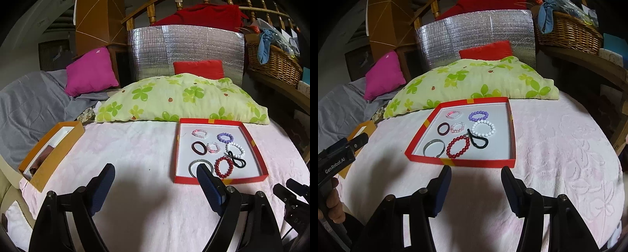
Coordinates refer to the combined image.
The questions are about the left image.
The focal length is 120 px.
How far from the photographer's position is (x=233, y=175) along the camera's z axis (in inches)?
9.63

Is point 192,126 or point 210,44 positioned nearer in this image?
point 192,126

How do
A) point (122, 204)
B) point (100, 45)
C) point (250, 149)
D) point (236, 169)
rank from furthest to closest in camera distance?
point (100, 45) > point (250, 149) > point (236, 169) > point (122, 204)

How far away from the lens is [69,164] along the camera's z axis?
0.331 m

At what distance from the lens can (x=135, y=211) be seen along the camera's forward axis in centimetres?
21.3

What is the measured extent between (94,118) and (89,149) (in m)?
0.228

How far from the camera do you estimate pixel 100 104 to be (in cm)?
65.0

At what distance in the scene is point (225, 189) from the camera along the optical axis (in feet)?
0.227

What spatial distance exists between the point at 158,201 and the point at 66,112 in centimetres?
65.4

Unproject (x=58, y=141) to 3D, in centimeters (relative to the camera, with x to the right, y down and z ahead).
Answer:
(-45.9, 4.3, 43.3)

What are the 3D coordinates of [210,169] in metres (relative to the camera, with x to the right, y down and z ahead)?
(0.144, 0.095, 0.272)

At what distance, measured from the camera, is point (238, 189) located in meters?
0.211

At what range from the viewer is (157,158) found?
33.8 cm

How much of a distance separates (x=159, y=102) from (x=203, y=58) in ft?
2.278

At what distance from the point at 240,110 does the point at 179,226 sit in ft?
1.622

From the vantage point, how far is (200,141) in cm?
36.6

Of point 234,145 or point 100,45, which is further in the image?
point 100,45
